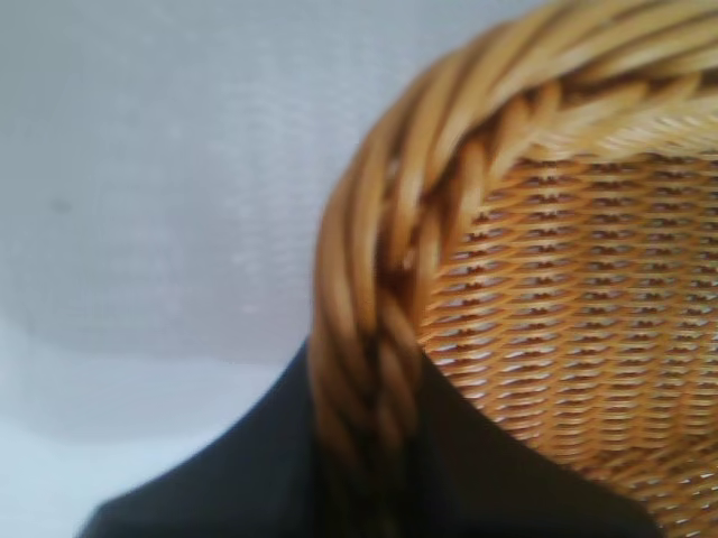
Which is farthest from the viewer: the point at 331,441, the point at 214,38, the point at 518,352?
the point at 214,38

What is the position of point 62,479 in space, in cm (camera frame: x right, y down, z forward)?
(-11.9, 8.8, 22.8)

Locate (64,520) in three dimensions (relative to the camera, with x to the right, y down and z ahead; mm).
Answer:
(-120, 107, 233)

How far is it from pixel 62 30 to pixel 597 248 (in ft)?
0.59

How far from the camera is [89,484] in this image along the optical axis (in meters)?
0.23

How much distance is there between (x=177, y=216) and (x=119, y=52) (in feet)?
0.19

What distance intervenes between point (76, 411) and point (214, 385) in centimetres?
5.1

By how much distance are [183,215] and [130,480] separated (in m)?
0.11

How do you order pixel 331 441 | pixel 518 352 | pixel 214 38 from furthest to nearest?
pixel 214 38 → pixel 518 352 → pixel 331 441

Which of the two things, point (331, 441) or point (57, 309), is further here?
point (57, 309)

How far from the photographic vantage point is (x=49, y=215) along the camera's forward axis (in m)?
0.20

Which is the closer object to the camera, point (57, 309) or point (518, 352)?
point (518, 352)

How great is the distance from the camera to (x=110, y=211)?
0.21 metres

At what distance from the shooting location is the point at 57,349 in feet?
0.70

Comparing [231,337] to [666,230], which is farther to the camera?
[231,337]

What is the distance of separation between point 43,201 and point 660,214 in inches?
7.85

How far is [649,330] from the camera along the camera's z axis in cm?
18.4

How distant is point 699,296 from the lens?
0.18 m

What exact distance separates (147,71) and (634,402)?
0.645 ft

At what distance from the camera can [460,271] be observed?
159 millimetres

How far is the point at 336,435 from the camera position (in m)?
0.09

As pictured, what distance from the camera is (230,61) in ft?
0.67

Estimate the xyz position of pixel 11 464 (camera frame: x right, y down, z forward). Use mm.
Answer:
(-134, 80, 221)
